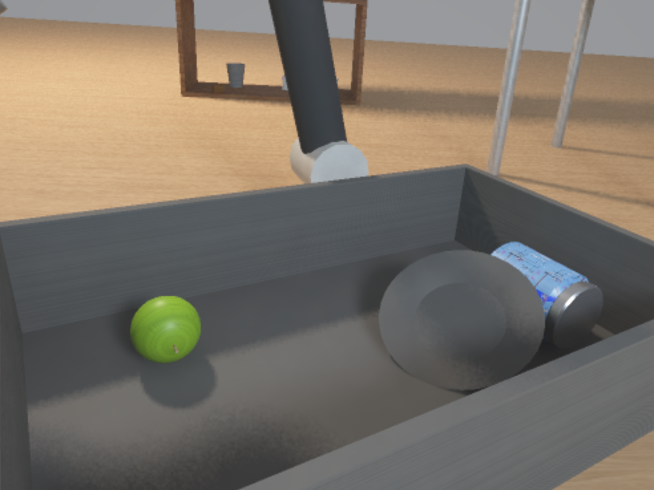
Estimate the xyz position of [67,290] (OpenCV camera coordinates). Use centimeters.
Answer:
(-26.5, 4.6, 56.2)

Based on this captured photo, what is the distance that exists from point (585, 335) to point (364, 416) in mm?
270

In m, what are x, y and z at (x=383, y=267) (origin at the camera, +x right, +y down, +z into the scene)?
(0.077, 0.031, 0.721)

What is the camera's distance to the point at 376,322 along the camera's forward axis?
1.972 feet

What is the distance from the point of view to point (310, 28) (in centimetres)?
63.7

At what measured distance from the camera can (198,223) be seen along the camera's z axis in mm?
601

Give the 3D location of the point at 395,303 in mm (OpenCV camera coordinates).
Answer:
(75, 64, 579)

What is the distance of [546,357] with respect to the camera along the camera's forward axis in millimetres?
552

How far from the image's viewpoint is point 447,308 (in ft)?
1.87

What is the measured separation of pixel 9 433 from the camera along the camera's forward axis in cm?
32.5

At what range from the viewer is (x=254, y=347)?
55.1cm

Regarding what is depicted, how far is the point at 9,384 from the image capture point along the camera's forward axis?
1.214 ft

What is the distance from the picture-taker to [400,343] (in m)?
0.55
